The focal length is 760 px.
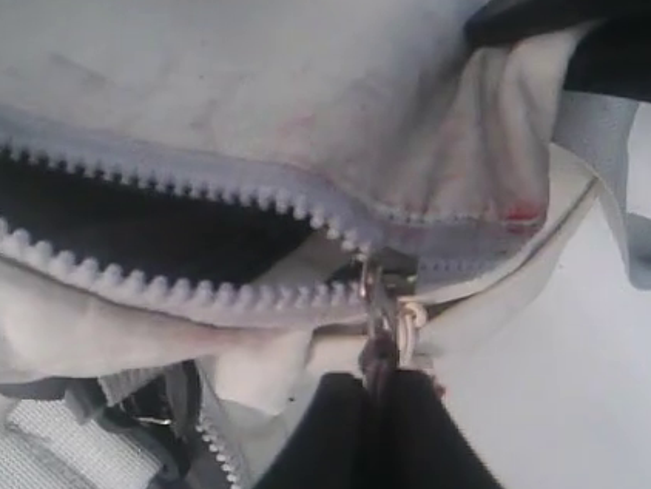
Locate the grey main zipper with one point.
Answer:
[107, 212]

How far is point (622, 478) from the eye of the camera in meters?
0.32

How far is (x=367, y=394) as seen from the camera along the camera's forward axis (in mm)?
109

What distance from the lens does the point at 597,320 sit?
0.32 m

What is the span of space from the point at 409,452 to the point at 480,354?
222mm

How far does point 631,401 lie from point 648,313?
3.9 centimetres

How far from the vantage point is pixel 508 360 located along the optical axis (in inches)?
12.17

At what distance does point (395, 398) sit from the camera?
0.10 metres

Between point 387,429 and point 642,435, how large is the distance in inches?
10.53

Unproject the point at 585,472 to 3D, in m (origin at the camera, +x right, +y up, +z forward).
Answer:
(0.110, -0.096, 0.320)

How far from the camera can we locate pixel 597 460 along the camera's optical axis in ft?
1.05

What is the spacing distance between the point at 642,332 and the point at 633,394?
2.7 centimetres

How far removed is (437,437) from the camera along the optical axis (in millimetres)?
94

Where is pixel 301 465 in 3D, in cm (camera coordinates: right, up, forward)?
(-0.3, -2.5, 8.8)

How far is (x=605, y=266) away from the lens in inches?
12.69
